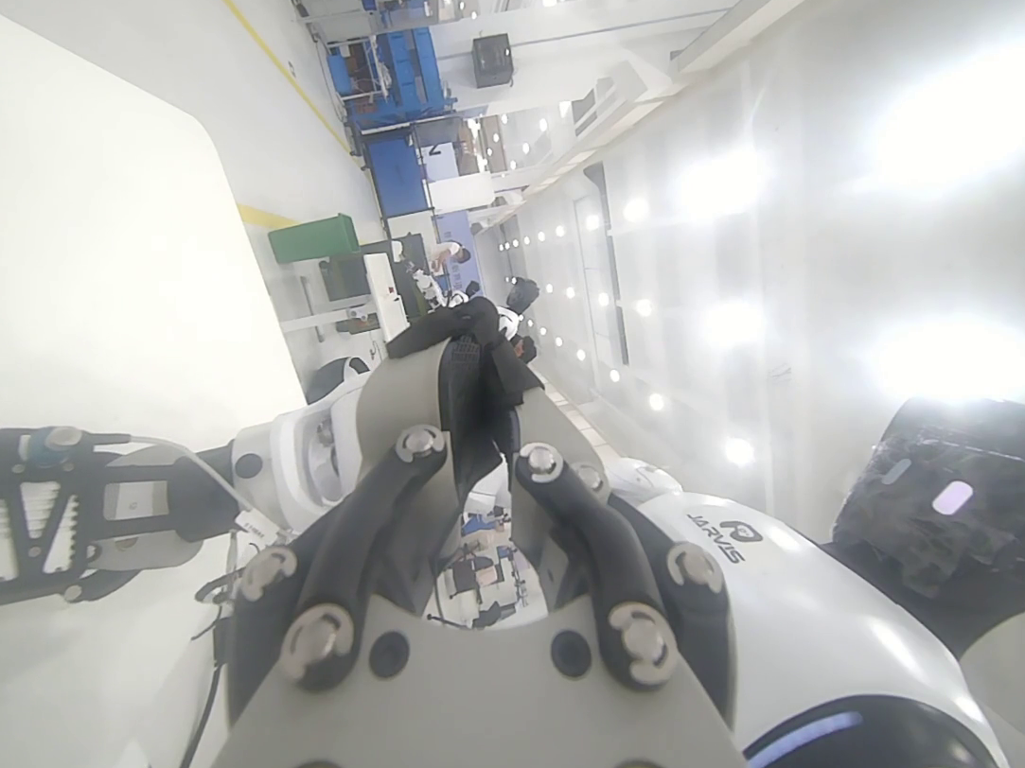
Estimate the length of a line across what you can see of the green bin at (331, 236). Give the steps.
Real size ~ 47.4 cm
Edge pixels: (273, 251), (354, 231)
Apparent size = sqrt((354 - 273)**2 + (251 - 231)**2) = 83 px
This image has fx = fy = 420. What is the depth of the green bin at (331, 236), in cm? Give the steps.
Distance = focal length * real size / apparent size = 420 * 47.4 / 83 = 239.9 cm
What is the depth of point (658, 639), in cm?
6.3
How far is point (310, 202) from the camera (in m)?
3.451
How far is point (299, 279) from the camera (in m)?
2.734
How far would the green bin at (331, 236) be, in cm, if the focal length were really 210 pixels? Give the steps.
Distance = focal length * real size / apparent size = 210 * 47.4 / 83 = 119.9 cm
